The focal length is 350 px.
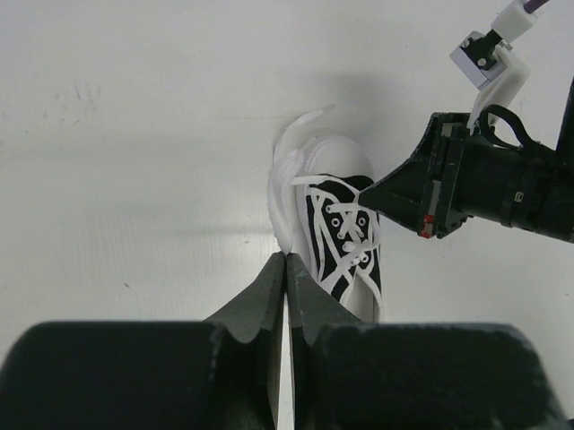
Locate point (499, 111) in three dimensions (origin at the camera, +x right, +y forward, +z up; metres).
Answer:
(0.150, 0.249, 0.078)

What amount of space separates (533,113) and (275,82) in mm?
363

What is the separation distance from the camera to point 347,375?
30 millimetres

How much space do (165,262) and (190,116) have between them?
0.161m

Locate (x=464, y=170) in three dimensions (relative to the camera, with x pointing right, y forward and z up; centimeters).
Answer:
(13.1, 26.2, 3.7)

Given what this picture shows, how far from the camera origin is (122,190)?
0.368 metres

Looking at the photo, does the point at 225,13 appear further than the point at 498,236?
No

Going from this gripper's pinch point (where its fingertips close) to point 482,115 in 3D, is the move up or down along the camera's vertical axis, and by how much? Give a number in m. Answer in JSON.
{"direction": "up", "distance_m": 0.094}

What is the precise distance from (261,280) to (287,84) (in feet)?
1.129

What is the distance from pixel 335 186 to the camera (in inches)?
14.79

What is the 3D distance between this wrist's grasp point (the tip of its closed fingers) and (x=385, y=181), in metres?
0.212

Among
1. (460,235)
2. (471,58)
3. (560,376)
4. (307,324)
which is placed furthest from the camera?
(560,376)

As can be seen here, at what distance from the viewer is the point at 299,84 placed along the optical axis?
0.409 meters

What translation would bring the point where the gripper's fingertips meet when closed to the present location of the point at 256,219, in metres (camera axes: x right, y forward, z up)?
(-0.035, 0.250, 0.018)

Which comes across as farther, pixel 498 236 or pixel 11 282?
pixel 498 236

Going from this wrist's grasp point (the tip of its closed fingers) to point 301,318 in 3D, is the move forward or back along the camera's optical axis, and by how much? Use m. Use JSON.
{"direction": "back", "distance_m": 0.069}

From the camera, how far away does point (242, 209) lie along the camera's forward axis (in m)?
0.396

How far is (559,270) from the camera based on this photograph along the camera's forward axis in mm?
493

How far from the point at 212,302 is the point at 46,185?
0.208 m

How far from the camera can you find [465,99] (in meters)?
0.458

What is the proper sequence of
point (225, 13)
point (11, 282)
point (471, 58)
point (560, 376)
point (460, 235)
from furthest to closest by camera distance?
point (560, 376) → point (460, 235) → point (225, 13) → point (11, 282) → point (471, 58)

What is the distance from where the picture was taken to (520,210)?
24.1cm

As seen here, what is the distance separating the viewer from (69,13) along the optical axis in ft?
1.165

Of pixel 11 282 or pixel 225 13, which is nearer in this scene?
pixel 11 282

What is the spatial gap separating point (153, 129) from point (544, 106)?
0.518 metres

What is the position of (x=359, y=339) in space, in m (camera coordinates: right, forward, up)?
(0.006, 0.032, -0.011)
